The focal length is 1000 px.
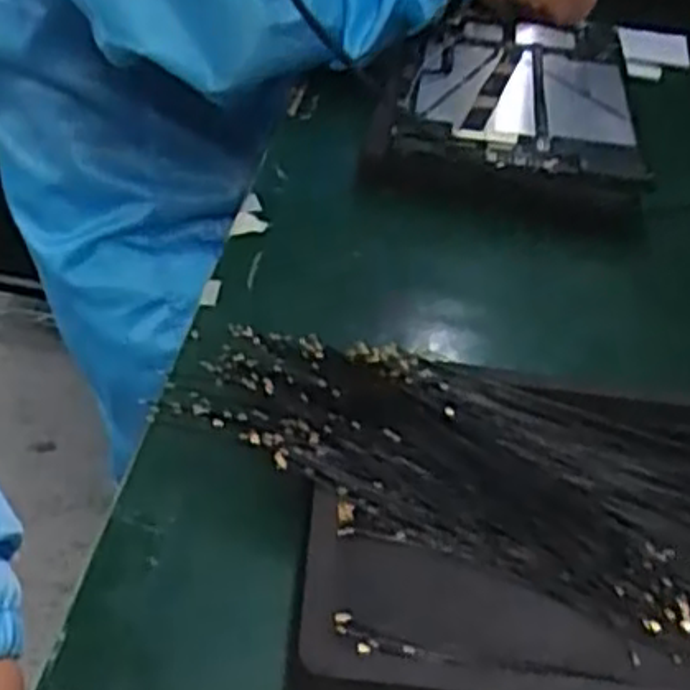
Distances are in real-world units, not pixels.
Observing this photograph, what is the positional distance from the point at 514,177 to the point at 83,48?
1.194 ft

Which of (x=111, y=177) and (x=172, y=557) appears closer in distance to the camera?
(x=172, y=557)

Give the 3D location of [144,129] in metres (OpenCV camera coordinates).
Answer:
(-0.164, -0.176, 0.806)

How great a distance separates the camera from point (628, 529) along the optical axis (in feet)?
1.208

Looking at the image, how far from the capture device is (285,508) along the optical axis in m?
0.362

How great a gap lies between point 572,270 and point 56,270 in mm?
463

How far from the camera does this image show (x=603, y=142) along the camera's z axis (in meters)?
0.601

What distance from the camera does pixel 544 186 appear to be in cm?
55.9

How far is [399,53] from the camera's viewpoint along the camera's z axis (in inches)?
26.63

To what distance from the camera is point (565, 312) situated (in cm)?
51.1

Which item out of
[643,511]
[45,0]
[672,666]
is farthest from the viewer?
[45,0]

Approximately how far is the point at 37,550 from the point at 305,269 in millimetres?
886

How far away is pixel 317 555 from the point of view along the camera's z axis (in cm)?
34.7

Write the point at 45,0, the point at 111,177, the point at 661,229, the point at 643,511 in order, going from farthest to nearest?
1. the point at 111,177
2. the point at 45,0
3. the point at 661,229
4. the point at 643,511

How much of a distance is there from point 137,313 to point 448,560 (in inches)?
20.65

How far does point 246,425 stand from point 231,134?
46.3 cm

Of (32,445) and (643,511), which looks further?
(32,445)

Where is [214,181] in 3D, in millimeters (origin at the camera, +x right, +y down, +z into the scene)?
(-110, -138, 842)

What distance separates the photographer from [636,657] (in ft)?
1.100

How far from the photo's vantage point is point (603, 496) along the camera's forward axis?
1.241 feet

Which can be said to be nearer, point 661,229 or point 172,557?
point 172,557

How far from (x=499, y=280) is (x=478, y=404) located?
130 mm

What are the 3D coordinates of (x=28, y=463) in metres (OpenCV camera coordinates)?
(-0.439, 0.165, 1.379)
